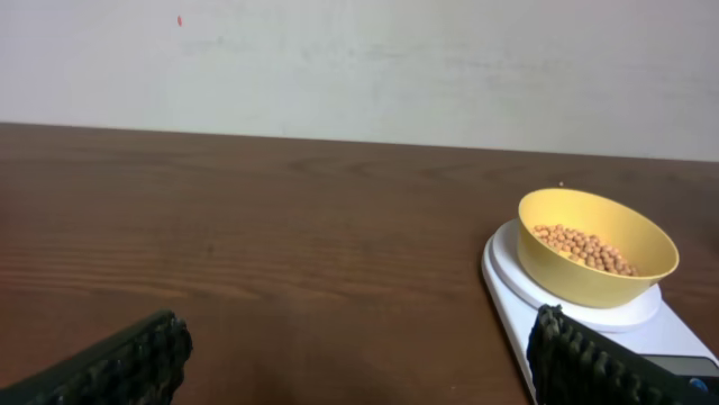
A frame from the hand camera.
To center the gripper on the white scale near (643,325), go left or right?
right
Robot, how far are your fingertips from the pale yellow bowl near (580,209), in cm? Digits only.
32.7
remaining TCP advance to the white scale, in cm? Digits only.
14.5
